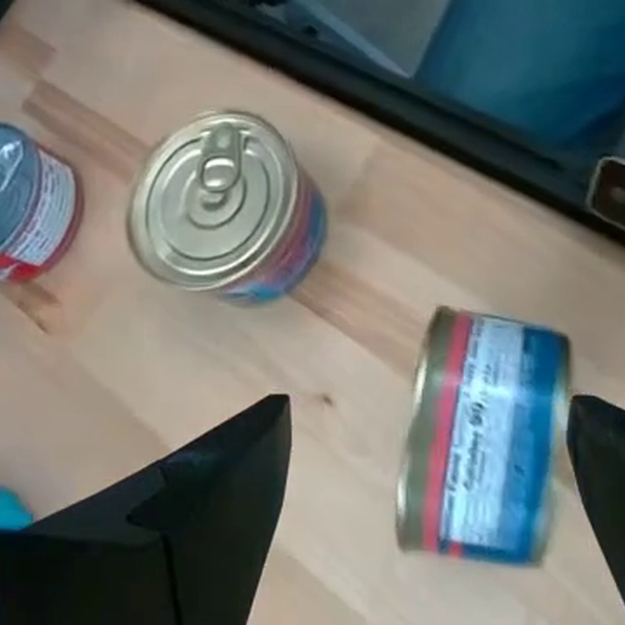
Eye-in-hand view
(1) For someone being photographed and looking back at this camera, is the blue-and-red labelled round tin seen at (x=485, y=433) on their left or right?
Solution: left
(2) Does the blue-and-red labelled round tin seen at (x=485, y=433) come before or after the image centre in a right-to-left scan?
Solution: before
